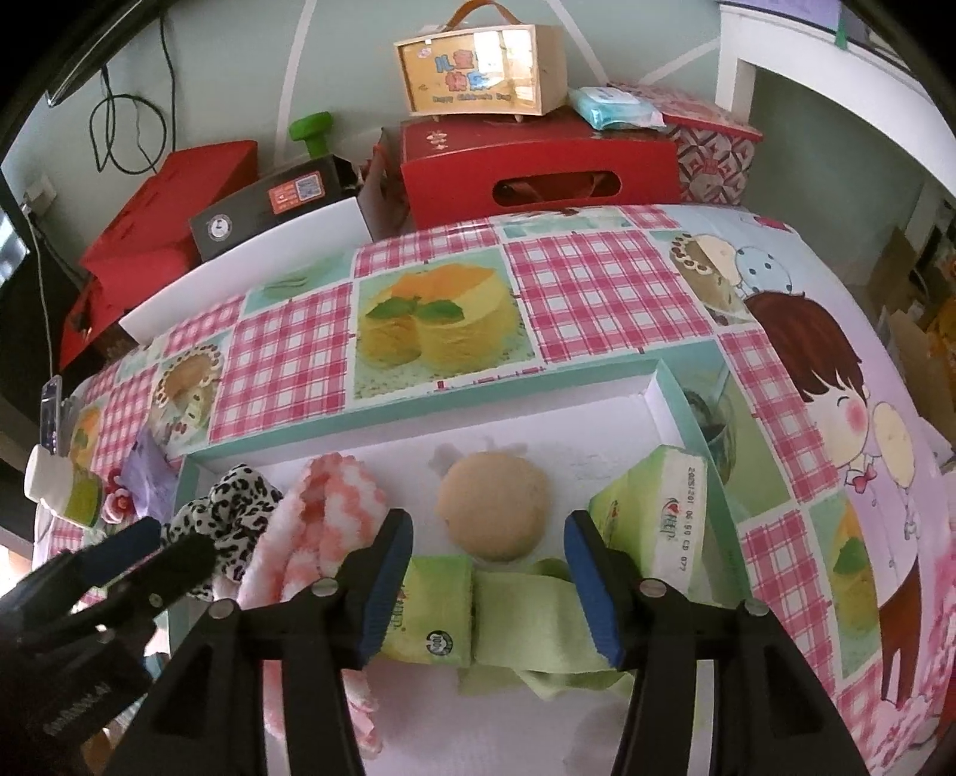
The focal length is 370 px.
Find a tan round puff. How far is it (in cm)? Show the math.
Pixel: (493, 508)
Endpoints: (438, 489), (549, 517)
Size in the image = sqrt((549 - 438)**2 + (517 - 489)**2) = 114 px
Actual size ~ 5.3 cm
Depth = focal length * actual size / size in the image = 370 * 5.3 / 114 = 17.2 cm
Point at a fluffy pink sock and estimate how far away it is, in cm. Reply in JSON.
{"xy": [326, 513], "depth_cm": 14.8}
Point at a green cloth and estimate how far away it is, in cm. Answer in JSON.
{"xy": [526, 621], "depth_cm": 11.7}
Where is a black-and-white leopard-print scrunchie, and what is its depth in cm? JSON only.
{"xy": [230, 508], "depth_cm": 14.3}
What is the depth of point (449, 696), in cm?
13.0
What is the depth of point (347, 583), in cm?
7.9
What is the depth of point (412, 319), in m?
0.24
